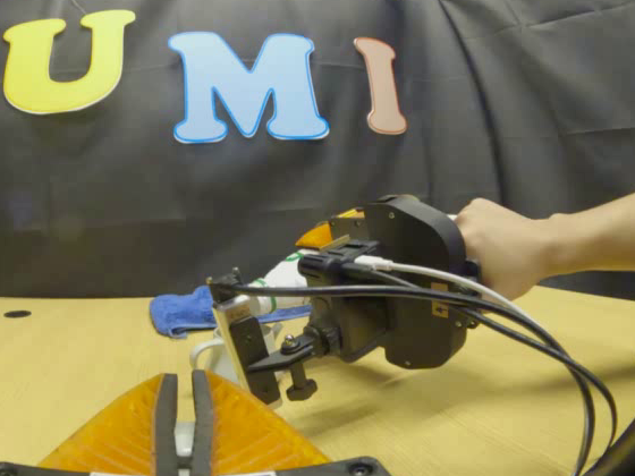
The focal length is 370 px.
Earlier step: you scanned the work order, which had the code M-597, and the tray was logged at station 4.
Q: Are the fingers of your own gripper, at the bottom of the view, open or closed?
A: My gripper is nearly closed, with only a narrow gap between its fingers.
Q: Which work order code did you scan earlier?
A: M-597
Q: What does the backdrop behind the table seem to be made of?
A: It seems to be made of fabric.
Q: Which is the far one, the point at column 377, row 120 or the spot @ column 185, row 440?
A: the point at column 377, row 120
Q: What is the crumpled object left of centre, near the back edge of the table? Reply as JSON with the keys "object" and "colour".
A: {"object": "cloth", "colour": "blue"}
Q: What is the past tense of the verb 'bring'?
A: Brought
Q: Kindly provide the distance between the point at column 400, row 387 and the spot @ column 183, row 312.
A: around 383 millimetres
